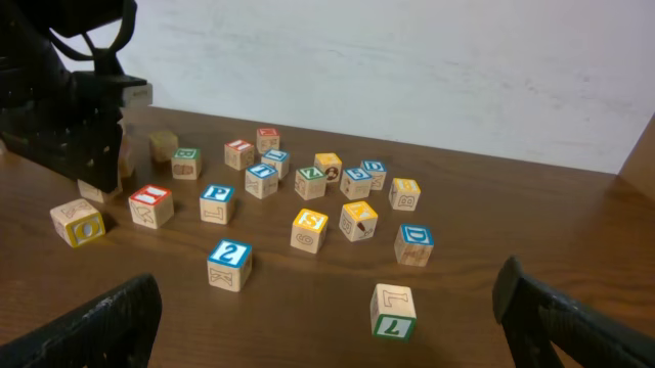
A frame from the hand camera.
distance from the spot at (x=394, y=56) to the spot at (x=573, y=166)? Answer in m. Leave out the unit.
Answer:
0.420
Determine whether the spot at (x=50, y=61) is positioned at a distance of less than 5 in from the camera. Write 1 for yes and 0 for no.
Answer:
0
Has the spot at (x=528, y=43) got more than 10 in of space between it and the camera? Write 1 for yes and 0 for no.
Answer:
1
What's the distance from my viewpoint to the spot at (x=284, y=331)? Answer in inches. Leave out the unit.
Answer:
10.4
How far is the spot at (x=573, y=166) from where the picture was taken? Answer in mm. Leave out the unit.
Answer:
642
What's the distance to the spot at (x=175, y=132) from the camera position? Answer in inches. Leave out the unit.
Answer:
21.1
